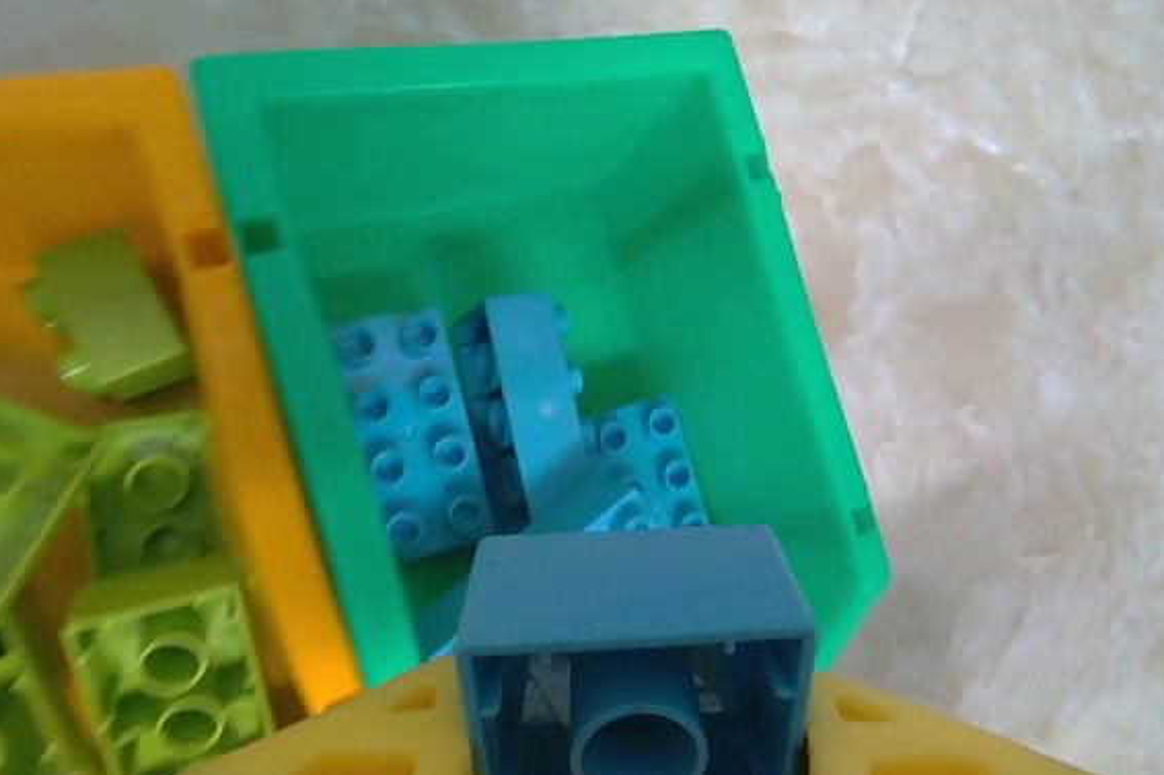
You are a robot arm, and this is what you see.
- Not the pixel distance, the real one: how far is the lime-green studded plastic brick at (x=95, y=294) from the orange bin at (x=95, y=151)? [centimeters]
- 3.9 centimeters
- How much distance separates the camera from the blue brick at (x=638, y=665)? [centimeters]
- 7.9 centimeters
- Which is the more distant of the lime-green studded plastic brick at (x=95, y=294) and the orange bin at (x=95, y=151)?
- The lime-green studded plastic brick
